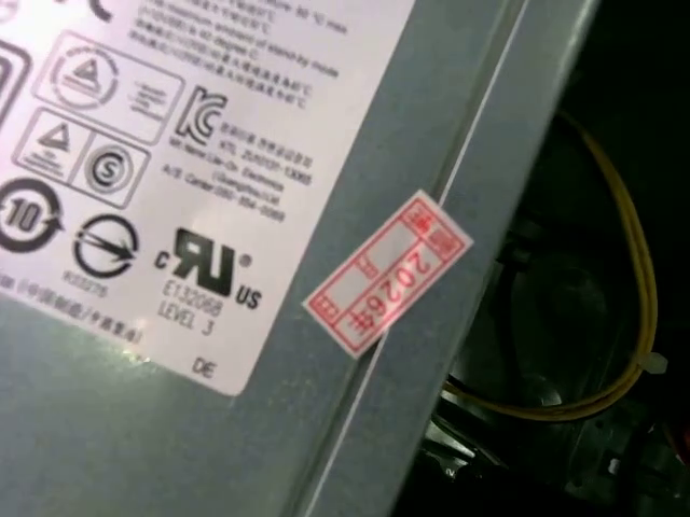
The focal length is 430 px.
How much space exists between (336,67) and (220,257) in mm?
21

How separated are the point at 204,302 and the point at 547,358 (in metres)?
0.187

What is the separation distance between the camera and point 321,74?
0.132 feet

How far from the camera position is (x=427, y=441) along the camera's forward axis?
0.593 feet

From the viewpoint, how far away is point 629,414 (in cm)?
18.1

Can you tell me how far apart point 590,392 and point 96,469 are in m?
0.200

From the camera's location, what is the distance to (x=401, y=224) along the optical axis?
0.039 m

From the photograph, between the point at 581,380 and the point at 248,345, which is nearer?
the point at 248,345

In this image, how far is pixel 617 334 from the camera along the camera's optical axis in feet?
0.619

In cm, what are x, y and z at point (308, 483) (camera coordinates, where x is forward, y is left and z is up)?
(3.7, 0.3, -1.9)

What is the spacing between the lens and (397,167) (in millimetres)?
40

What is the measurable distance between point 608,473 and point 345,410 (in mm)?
197

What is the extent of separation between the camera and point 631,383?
11.4 cm

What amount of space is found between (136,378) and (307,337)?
1.6cm

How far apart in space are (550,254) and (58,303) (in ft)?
0.644

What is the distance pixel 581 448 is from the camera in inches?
7.13

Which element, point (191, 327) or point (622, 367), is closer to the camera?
point (191, 327)

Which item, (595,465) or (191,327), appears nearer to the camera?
(191,327)

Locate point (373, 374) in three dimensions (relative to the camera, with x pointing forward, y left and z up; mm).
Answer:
(38, -2, -10)

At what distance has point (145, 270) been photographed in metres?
0.038

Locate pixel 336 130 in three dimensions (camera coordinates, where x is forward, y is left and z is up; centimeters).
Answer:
(4.0, 0.1, 1.2)
